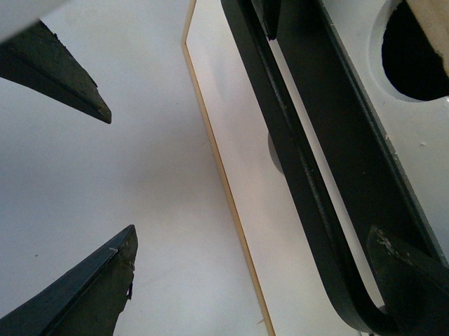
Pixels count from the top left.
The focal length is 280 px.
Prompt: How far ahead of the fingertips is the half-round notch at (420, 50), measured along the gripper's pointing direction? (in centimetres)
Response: 2.0 centimetres.

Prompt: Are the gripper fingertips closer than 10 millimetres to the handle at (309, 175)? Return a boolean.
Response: False

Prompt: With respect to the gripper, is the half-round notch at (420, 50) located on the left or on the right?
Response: Right.

